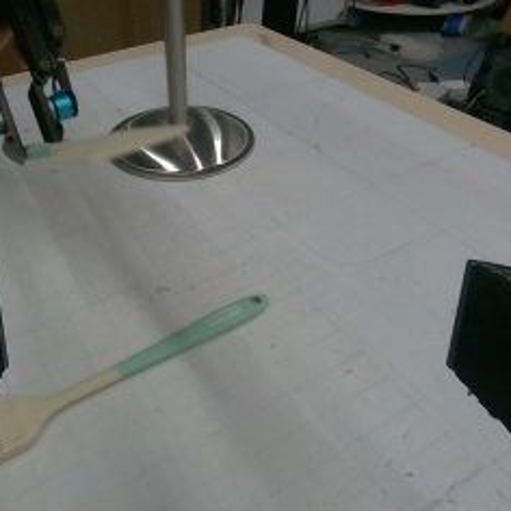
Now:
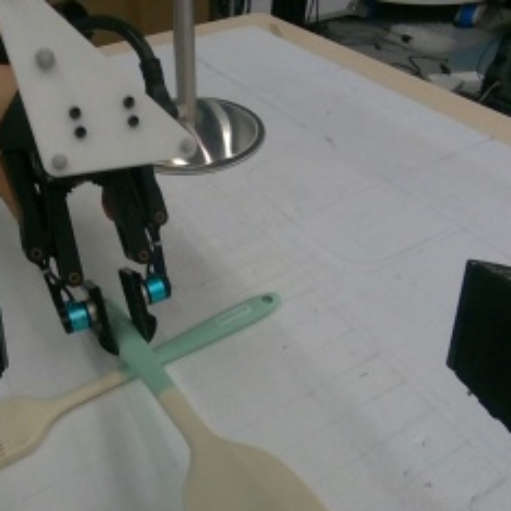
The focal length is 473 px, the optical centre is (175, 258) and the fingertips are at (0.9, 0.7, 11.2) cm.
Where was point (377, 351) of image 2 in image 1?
[361, 349]
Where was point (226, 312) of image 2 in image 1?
[216, 313]
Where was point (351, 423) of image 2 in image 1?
[336, 417]
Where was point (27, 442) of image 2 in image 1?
[24, 439]
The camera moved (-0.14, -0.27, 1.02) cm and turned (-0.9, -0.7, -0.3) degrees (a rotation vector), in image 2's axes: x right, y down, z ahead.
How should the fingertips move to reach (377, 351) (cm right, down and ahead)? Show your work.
Match in image 1: (361, 349)
Lens distortion: small
With the camera's turn undone = (361, 349) rotated by (0.9, 0.7, 0.3) degrees = (367, 343)
Parallax in x = 367 − 377 = -10 px
Pixels from centre = 367 − 175 = 192 px
Depth = (focal length × move right − pixels from centre × move ahead) ÷ parallax = (473 × (-0.14) − 192 × 1.02) ÷ (-10) = (-66.22 − 195.84) ÷ (-10) = -262.06 ÷ (-10) = 26.2 cm
Right of the camera = (x − centre x) × depth ÷ focal length = (377 − 175) × 26.2 ÷ 473 = 11.2 cm
Down from the camera = (y − centre y) × depth ÷ focal length = (351 − 258) × 26.2 ÷ 473 = 5.2 cm
From the fingertips = (right, down, depth) − fingertips = (11.2, 5.2, 26.2) − (0.9, 0.7, 11.2) = (10.3, 4.5, 15.0) cm
Would closing now pinch that exact spot? no
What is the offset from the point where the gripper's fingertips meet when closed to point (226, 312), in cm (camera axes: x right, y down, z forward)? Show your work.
Match in image 1: (216, 313)
Lens distortion: small
With the camera's turn undone = (216, 313) rotated by (0.9, 0.7, 0.3) degrees = (221, 306)
Parallax in y = 306 − 312 = -6 px, too small to triangulate
Estimated depth ≈ 28.4 cm
Right of the camera = (x − centre x) × depth ÷ focal length = (226 − 175) × 28.4 ÷ 473 = 3.1 cm
Down from the camera = (y − centre y) × depth ÷ focal length = (312 − 258) × 28.4 ÷ 473 = 3.2 cm
From the fingertips = (right, down, depth) − fingertips = (3.1, 3.2, 28.4) − (0.9, 0.7, 11.2) = (2.2, 2.5, 17.2) cm
Would closing now pinch that exact spot? no
